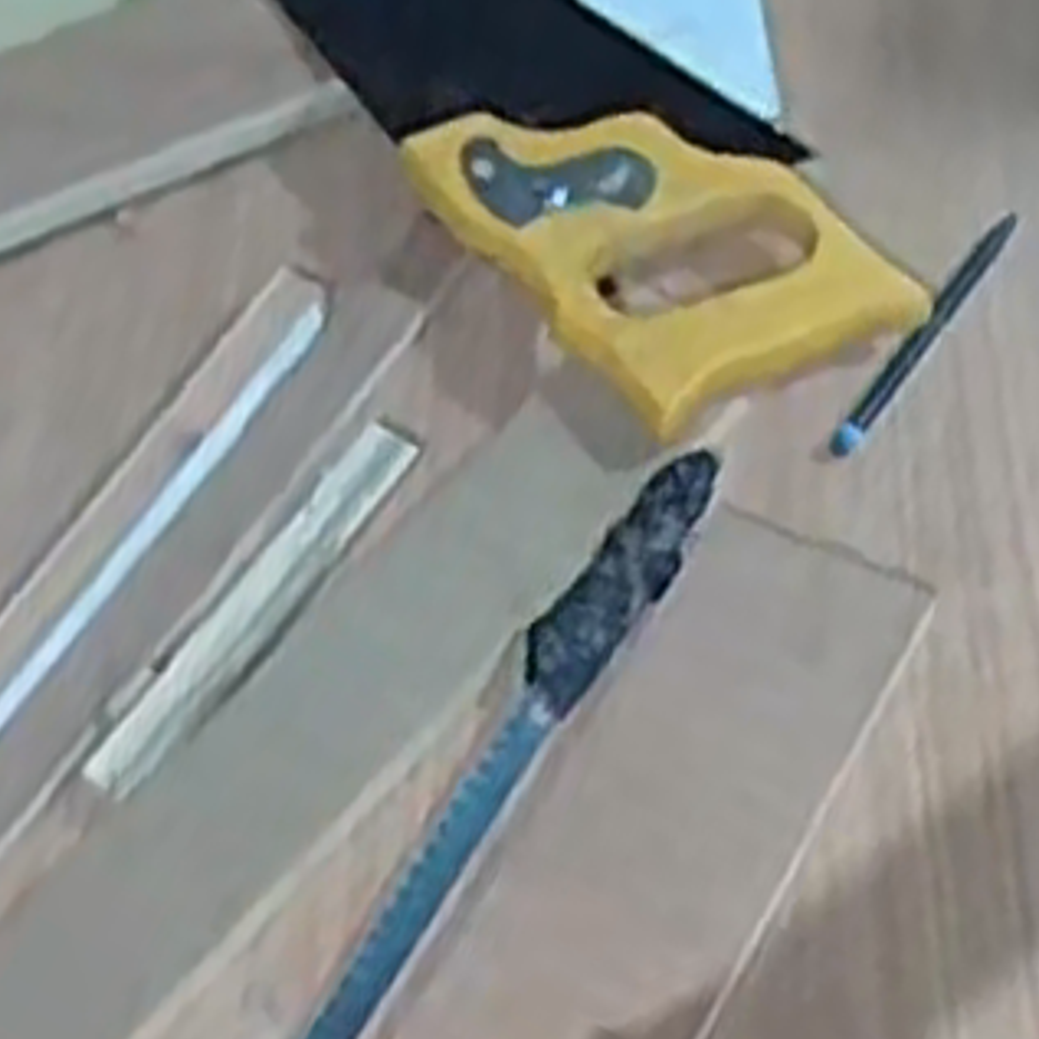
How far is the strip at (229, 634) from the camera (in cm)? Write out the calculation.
Edges: (405, 433), (99, 796)
Actual size across the view ≈ 13.9 cm
Size in pixels = √((405 − 99)² + (796 − 433)²) = 475 px
Focal length ≈ 2130 px
Distance from the camera = focal length × actual size ÷ size in pixels = 2130 × 13.9 ÷ 475 = 62.3 cm
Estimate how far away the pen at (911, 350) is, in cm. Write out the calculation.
Edges: (1013, 214), (833, 456)
Actual size across the view ≈ 9.3 cm
Size in pixels = √((1013 − 833)² + (456 − 214)²) = 302 px
Distance from the camera = focal length × actual size ÷ size in pixels = 2130 × 9.3 ÷ 302 = 65.6 cm
